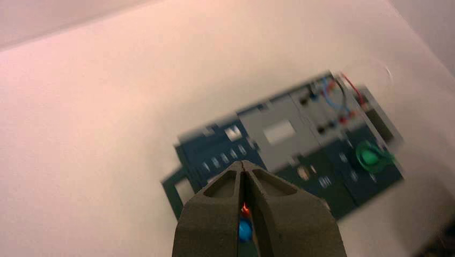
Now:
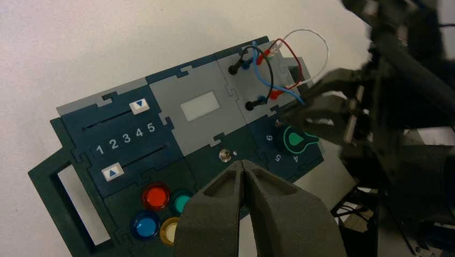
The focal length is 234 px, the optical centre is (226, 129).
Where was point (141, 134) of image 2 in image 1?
[236, 156]
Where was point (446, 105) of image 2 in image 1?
moved
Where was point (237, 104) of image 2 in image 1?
[310, 129]
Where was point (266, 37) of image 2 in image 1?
[329, 71]
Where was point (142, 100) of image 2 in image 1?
[235, 128]
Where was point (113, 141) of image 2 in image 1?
[216, 161]
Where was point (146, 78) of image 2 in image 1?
[236, 112]
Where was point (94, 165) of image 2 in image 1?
[203, 179]
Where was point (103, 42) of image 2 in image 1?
[199, 91]
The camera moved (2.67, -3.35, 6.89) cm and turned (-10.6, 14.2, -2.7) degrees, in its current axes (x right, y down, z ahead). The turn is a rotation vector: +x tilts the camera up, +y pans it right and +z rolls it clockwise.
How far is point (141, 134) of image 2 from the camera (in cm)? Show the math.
Match in image 1: (236, 156)
Lens distortion: small
With the camera's turn undone = (236, 156) rotated by (10.6, -14.2, 2.7) degrees = (177, 112)
Parallax in x = 177 - 141 = 36 px
Pixels from centre = 177 - 226 = -49 px
Depth = (focal length * move right - pixels from centre * move ahead) / parallax = (234 * 2.67 - (-49) * 6.89) / 36 = (624.78 - (-337.61)) / 36 = 962.39 / 36 = 26.7 cm
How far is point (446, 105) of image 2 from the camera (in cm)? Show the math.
Match in image 1: it moved, so can't triangulate
Estimated depth ~ 15.7 cm
